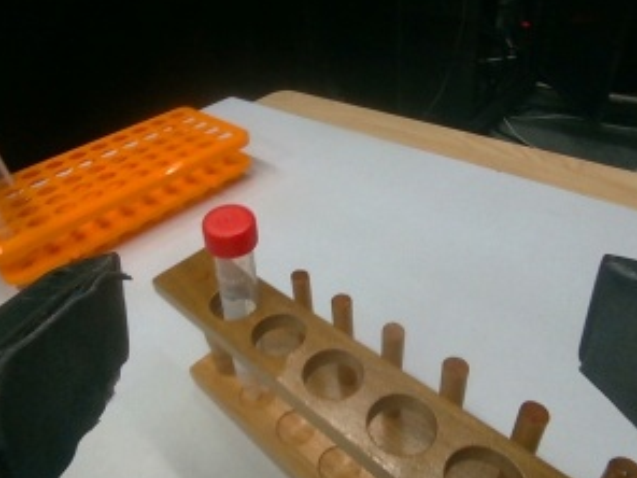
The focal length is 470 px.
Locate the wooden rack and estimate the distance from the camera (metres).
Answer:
(356,408), 0.158 metres

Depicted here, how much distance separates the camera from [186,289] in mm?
216

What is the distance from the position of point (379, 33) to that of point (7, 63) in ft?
3.454

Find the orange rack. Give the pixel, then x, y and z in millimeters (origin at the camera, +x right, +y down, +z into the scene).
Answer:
(117, 171), at (-178, -60, 407)

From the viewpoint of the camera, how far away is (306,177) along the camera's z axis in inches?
18.05

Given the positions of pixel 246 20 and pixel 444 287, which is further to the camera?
pixel 246 20

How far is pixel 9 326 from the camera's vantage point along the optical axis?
0.202 feet

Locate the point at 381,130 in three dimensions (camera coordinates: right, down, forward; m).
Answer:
(0.076, -0.131, 0.568)

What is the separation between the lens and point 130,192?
38.0 centimetres

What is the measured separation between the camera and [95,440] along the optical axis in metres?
0.251

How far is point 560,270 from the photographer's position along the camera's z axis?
1.062 ft

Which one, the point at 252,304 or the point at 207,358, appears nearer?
the point at 252,304

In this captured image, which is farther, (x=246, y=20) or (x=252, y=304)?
(x=246, y=20)

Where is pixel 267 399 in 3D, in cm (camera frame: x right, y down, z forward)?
(-2.7, 8.5, 24.5)

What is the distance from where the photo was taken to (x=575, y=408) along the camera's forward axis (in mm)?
242

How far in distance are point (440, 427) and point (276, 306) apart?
0.082 meters

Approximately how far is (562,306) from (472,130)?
5.073 ft

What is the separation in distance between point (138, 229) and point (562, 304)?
340 millimetres

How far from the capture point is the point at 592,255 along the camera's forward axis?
1.090ft
